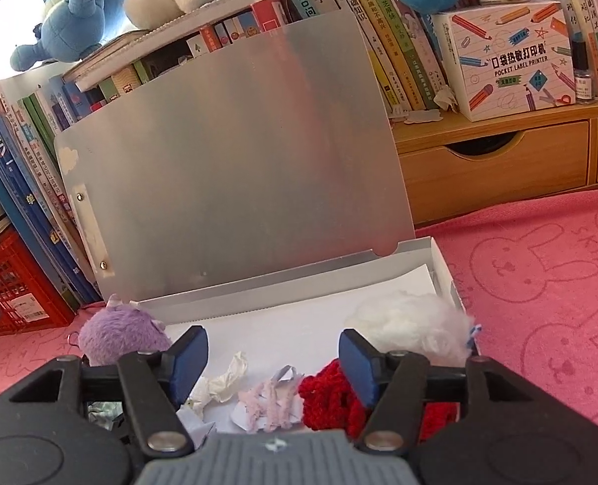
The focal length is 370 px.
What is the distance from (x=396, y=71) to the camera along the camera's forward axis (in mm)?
317

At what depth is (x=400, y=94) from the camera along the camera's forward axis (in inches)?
12.95

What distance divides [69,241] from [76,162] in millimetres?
96

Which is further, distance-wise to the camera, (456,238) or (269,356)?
(456,238)

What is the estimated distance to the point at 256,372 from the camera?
0.830 ft

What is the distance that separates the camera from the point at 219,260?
0.328m

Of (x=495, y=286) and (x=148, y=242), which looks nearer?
(x=495, y=286)

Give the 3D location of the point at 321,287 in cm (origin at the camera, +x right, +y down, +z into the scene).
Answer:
(1.8, 3.5, 29.1)

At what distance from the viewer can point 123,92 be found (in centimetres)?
30.0

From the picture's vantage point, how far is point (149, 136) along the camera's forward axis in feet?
0.988

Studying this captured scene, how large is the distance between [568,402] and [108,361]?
312mm

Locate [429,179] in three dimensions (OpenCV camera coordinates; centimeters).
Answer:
(11.3, -5.4, 30.3)

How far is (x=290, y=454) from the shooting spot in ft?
0.174

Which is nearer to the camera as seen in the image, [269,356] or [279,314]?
[269,356]

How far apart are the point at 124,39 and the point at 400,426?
1.170 feet

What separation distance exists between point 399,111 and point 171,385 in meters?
0.325

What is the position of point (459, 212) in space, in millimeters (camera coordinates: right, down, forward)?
(145, -27, 313)

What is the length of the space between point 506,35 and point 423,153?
130 mm

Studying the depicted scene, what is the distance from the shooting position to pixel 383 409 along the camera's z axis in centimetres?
6.8

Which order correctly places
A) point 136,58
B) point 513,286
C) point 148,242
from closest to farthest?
point 513,286 → point 136,58 → point 148,242

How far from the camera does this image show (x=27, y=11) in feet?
1.287

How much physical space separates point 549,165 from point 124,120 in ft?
1.283

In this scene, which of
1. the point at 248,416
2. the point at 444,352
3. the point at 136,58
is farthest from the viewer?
the point at 136,58
